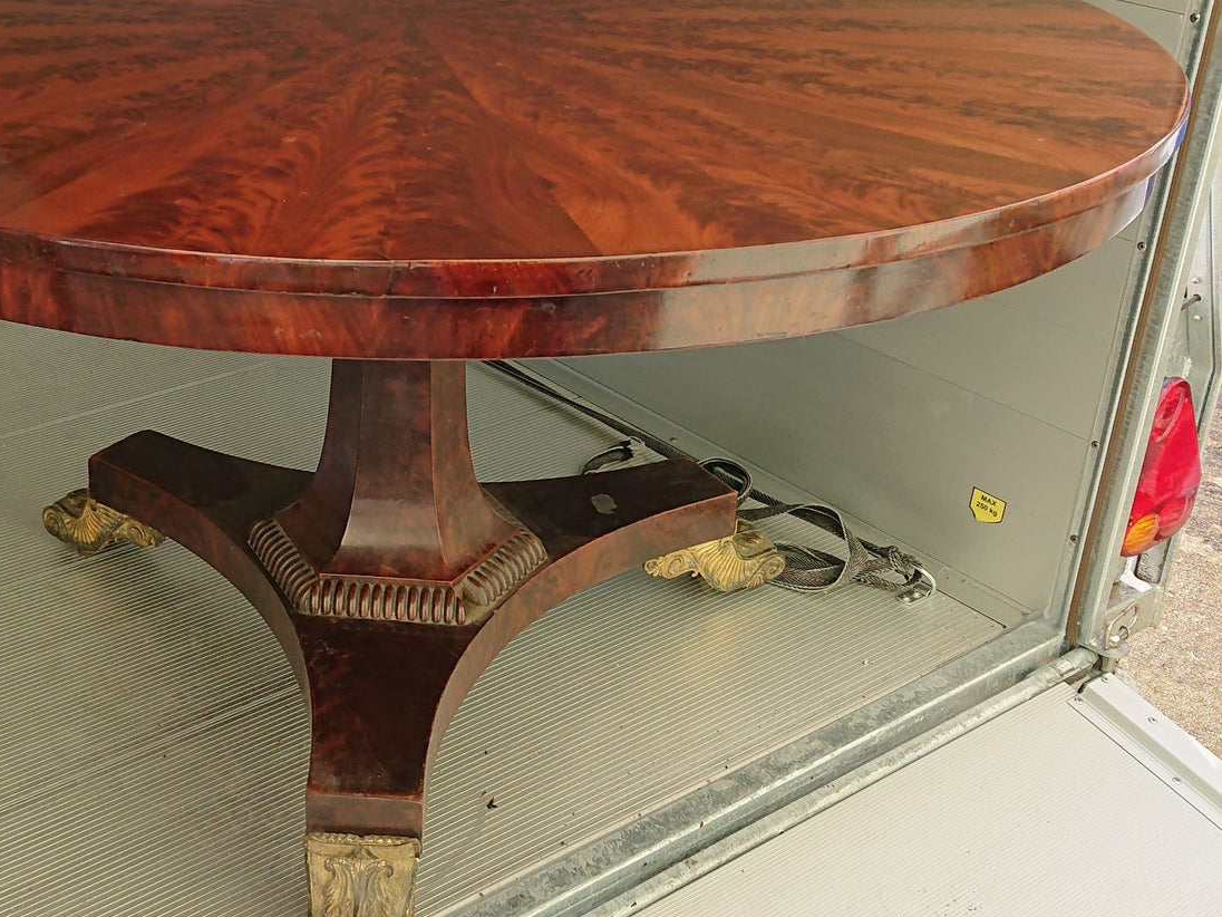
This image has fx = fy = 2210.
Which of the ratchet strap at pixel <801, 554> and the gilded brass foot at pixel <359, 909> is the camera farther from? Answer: The ratchet strap.
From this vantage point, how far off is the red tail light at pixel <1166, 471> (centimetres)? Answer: About 218.0 centimetres.
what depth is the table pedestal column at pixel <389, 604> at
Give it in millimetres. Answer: About 2054 millimetres.
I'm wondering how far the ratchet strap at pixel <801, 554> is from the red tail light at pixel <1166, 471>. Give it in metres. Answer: About 0.400 metres.
